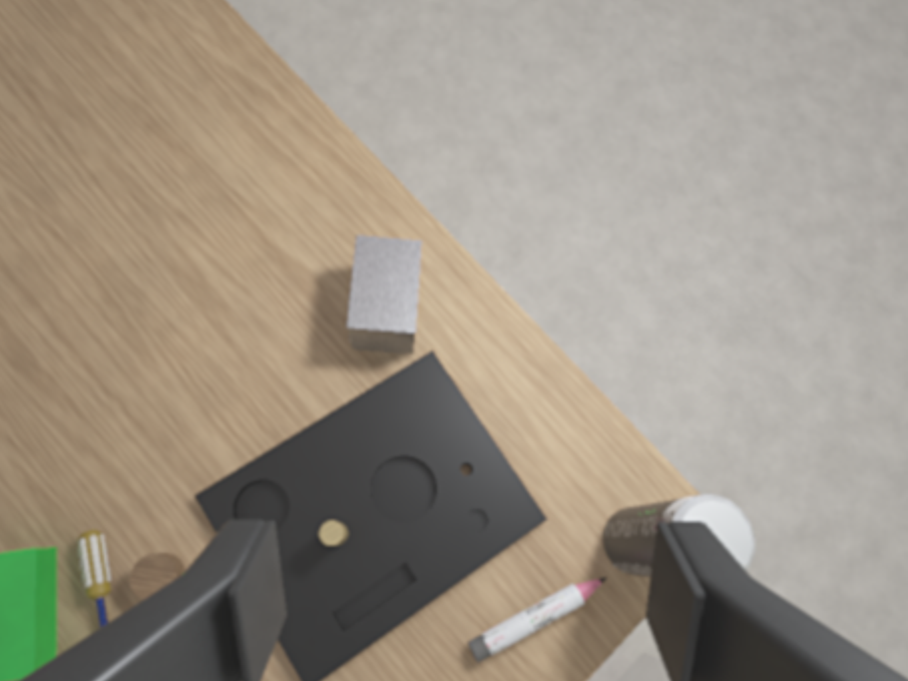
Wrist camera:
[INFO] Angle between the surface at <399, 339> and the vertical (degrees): 2°
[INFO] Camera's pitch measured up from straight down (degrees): 19°
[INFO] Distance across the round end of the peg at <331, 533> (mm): 16 mm
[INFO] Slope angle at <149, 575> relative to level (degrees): 0°
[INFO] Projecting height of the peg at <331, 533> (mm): 38 mm
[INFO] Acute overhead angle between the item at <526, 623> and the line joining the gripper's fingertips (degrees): 27°
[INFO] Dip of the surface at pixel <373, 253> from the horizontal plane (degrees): 0°
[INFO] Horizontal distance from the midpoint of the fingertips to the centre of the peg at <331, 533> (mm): 59 mm
